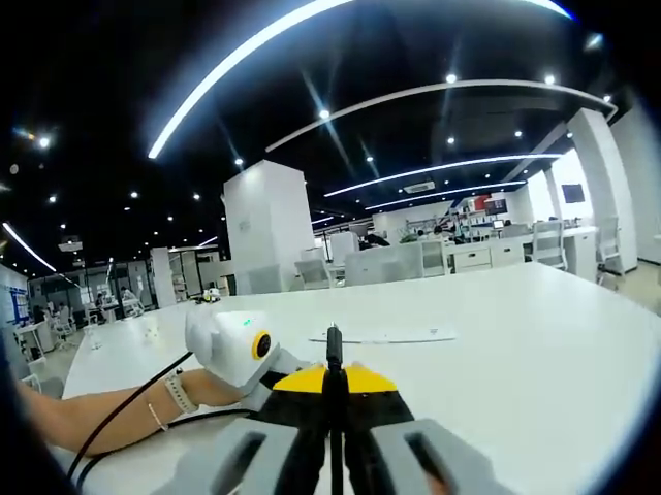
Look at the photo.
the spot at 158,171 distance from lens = 2.50 meters
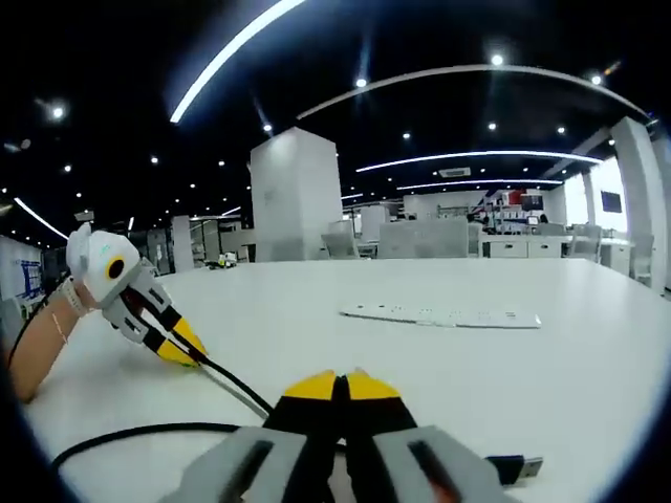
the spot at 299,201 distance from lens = 2.73 meters
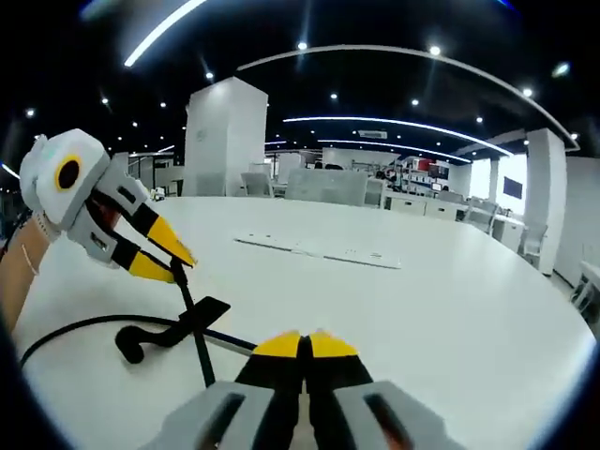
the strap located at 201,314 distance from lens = 0.16 meters
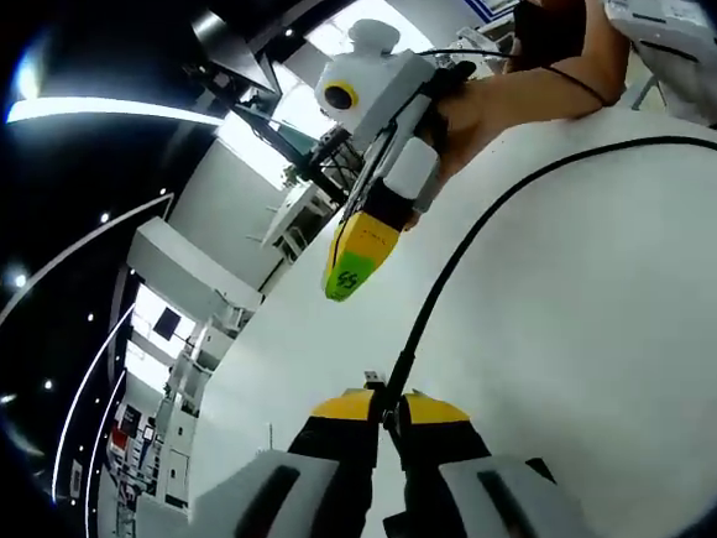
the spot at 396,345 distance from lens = 0.21 meters
